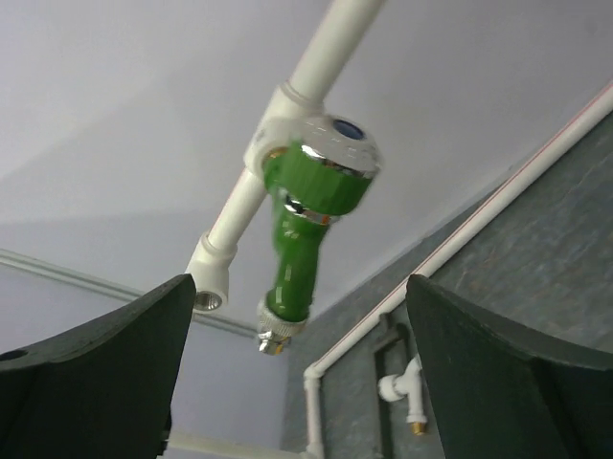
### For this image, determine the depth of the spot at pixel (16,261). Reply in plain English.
The spot at pixel (16,261) appears at a camera distance of 89.6 cm.

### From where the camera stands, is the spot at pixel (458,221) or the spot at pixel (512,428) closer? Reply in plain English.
The spot at pixel (458,221) and the spot at pixel (512,428) differ in depth, and the closer of them is the spot at pixel (512,428).

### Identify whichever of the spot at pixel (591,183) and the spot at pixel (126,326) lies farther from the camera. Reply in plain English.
Of the spot at pixel (591,183) and the spot at pixel (126,326), the one farther from the camera is the spot at pixel (591,183).

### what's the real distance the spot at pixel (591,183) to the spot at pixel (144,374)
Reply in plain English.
The 3D distance between the spot at pixel (591,183) and the spot at pixel (144,374) comes to 52.7 cm.

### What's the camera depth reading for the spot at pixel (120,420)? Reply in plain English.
The depth of the spot at pixel (120,420) is 8.9 cm.

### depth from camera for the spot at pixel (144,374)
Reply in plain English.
Seen from the camera, the spot at pixel (144,374) lies at a depth of 10.3 cm.

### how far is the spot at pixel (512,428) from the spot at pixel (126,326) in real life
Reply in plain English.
Taking depth into account, the spot at pixel (126,326) and the spot at pixel (512,428) are 9.0 cm apart.

